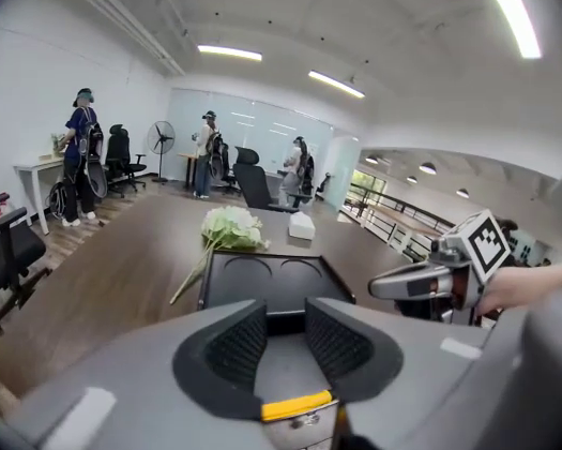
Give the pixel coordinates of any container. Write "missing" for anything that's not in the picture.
(267, 270)
